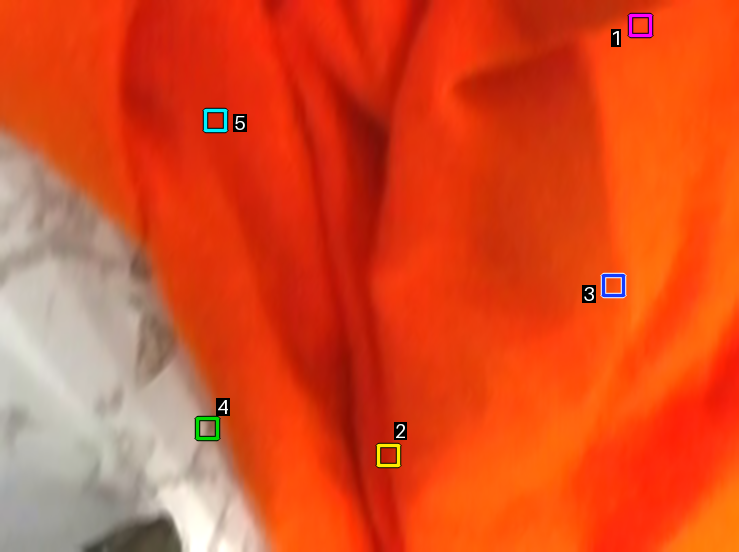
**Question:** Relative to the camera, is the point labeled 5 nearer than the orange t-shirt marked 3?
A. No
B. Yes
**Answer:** B. Yes

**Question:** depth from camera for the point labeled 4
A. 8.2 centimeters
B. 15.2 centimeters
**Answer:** B. 15.2 centimeters

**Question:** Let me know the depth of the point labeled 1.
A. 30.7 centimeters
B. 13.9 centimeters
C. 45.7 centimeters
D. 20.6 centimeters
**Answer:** B. 13.9 centimeters

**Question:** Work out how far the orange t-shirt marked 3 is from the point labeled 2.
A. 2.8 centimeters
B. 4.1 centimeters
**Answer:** B. 4.1 centimeters

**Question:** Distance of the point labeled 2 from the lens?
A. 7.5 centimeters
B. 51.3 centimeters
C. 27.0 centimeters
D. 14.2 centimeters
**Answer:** D. 14.2 centimeters

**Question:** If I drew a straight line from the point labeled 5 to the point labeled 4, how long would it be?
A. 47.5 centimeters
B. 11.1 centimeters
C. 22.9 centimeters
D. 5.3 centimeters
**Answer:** D. 5.3 centimeters

